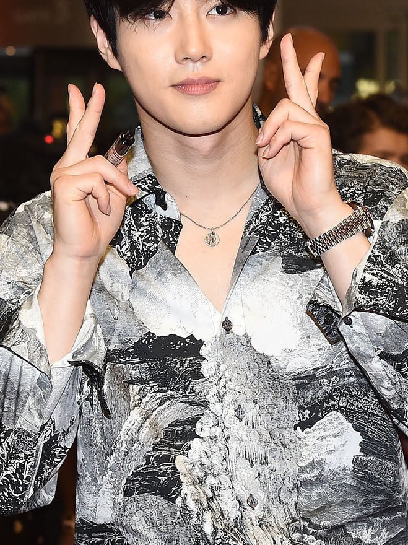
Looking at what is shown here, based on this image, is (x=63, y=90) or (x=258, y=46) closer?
(x=258, y=46)

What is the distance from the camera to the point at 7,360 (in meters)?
1.32

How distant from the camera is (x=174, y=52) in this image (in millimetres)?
1372

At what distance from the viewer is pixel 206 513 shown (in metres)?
1.32

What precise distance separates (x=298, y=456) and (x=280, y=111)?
443 mm

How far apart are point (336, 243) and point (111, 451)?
1.31 feet

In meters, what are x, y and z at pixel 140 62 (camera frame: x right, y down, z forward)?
(-0.09, -0.28, 1.40)

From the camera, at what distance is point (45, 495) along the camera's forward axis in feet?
4.62

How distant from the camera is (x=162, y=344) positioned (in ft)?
4.49

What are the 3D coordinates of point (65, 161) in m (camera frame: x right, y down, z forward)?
(-0.18, -0.14, 1.34)

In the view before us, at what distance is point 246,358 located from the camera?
1.36 m

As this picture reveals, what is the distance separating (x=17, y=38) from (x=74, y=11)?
1.56 feet

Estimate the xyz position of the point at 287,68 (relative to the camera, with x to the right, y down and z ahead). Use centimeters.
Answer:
(11, -27, 139)

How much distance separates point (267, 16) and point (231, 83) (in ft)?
0.56

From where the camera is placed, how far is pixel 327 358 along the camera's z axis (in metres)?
1.37

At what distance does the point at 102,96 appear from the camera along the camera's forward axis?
4.48 feet

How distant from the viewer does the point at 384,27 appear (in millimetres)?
8087

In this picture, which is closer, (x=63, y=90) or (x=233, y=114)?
(x=233, y=114)

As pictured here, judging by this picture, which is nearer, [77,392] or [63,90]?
[77,392]

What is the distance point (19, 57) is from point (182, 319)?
6.74 meters

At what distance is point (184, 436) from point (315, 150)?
0.40 m
